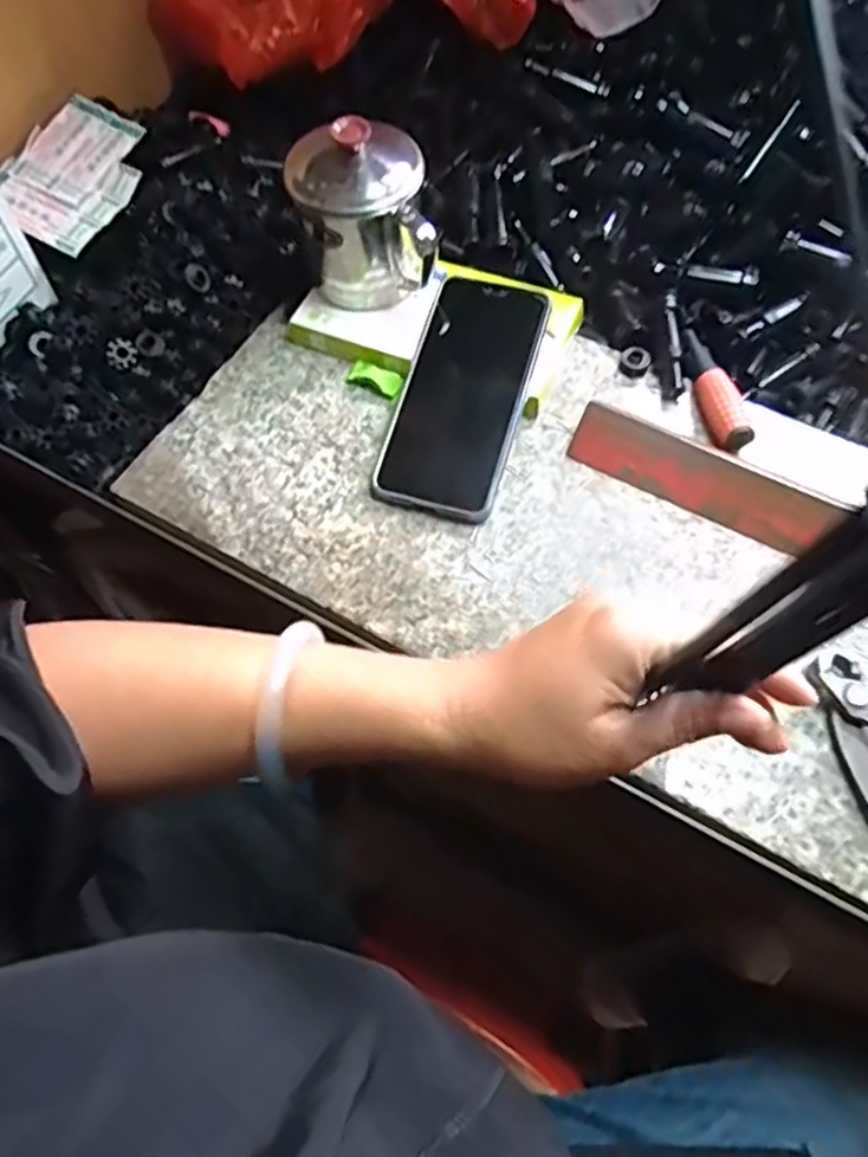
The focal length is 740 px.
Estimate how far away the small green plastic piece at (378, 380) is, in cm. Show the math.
Opposite edges: (349, 370), (401, 390)
Real span across the view: about 3.7 cm
Span in pixels = sqrt((401 - 349)^2 + (390 - 370)^2) = 56 px
Distance = focal length * real span / span in pixels = 740 * 3.7 / 56 = 48.9 cm
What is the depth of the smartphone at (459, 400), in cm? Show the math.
Opposite edges: (499, 287), (425, 511)
Real span across the view: about 14.7 cm
Span in pixels = sqrt((499 - 425)^2 + (511 - 287)^2) = 236 px
Distance = focal length * real span / span in pixels = 740 * 14.7 / 236 = 46.1 cm
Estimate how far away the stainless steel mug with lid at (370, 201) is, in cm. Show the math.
Opposite edges: (357, 115), (357, 311)
Real span across the view: about 12.2 cm
Span in pixels = 311 - 115 = 196 px
Distance = focal length * real span / span in pixels = 740 * 12.2 / 196 = 46.1 cm
